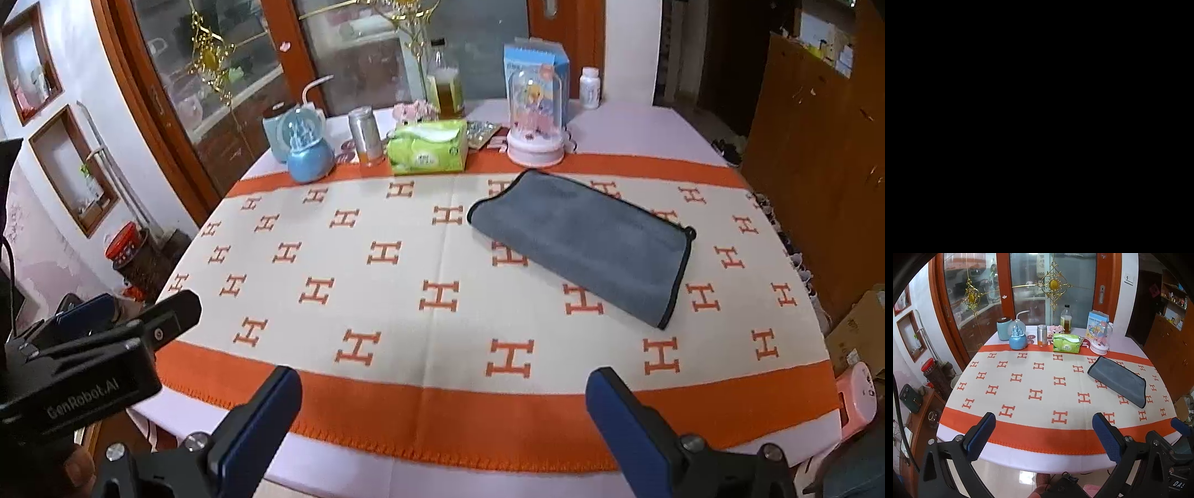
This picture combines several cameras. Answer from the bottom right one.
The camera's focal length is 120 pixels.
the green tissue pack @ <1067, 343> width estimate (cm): 13.5
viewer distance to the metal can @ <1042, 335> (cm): 56.7
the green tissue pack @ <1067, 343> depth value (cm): 53.1
